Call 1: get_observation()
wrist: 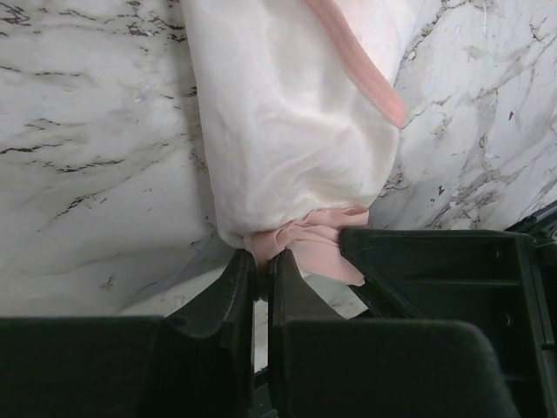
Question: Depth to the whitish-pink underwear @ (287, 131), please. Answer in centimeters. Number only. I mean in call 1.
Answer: 12.2

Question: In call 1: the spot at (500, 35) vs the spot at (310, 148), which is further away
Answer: spot at (500, 35)

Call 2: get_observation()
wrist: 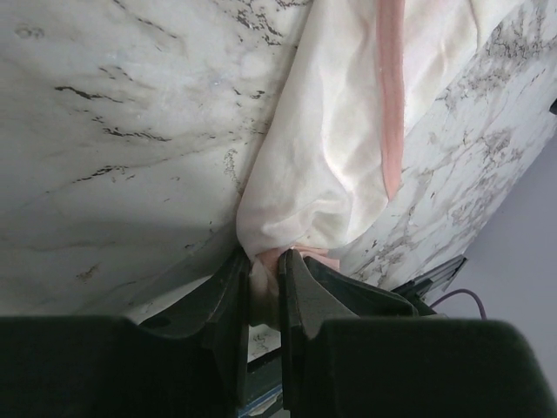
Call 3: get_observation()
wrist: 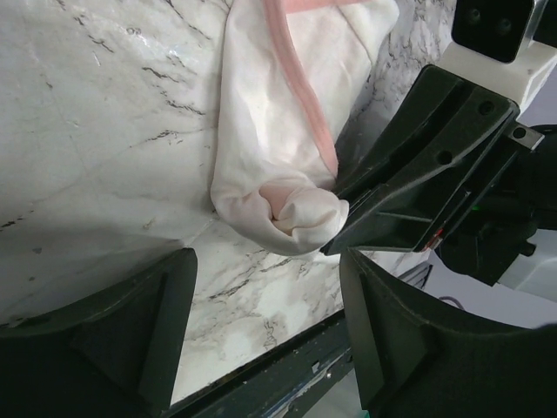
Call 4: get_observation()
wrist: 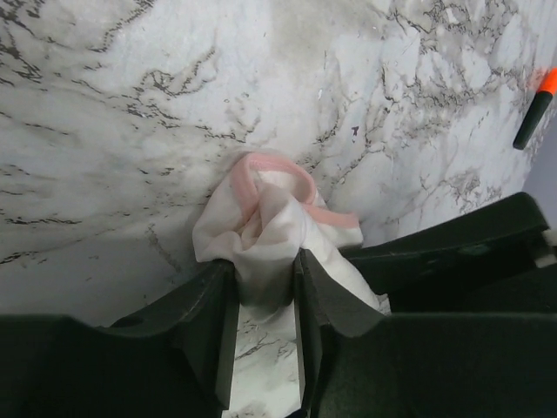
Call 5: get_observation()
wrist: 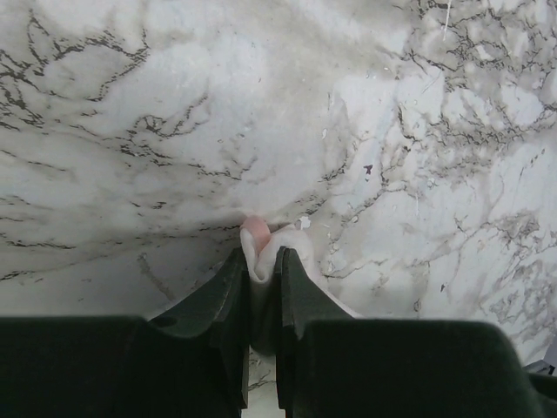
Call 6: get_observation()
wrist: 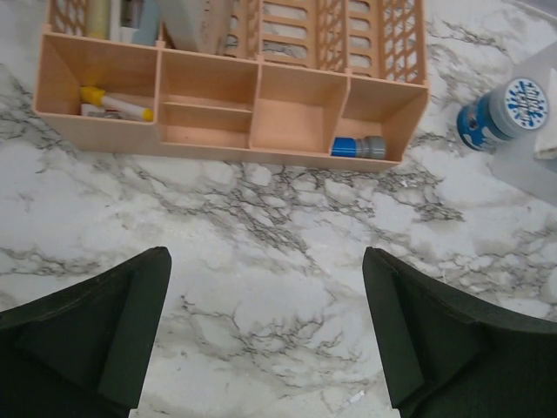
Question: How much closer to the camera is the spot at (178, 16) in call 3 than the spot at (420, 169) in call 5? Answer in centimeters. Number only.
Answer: 9.9

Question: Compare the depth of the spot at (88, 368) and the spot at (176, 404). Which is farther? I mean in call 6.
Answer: spot at (176, 404)

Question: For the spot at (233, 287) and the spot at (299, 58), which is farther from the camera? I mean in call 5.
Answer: spot at (299, 58)

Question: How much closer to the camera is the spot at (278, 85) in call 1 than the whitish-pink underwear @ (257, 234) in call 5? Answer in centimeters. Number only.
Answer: 3.2

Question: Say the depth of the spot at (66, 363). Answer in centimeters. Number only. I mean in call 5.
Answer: 3.1

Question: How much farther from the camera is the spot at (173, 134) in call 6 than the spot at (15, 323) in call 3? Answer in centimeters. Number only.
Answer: 23.2

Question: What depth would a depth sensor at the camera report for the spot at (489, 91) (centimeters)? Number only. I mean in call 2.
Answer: 24.5

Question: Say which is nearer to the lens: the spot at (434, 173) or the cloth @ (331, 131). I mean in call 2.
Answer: cloth @ (331, 131)

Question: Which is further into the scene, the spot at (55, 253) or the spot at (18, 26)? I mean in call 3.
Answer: spot at (55, 253)

